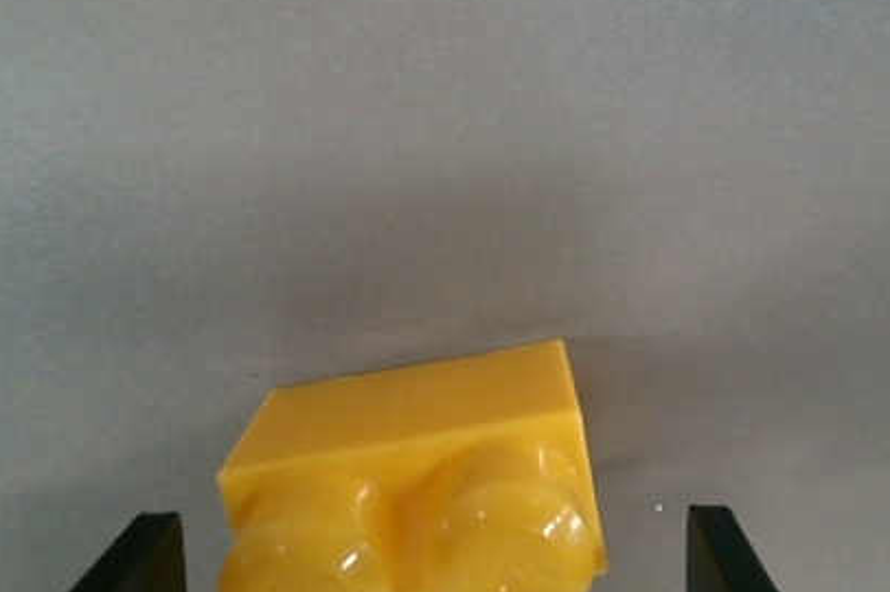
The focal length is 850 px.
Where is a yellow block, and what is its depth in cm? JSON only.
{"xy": [430, 481], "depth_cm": 14.2}
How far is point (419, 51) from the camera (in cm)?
16.6
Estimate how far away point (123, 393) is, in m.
0.176
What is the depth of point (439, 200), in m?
0.171
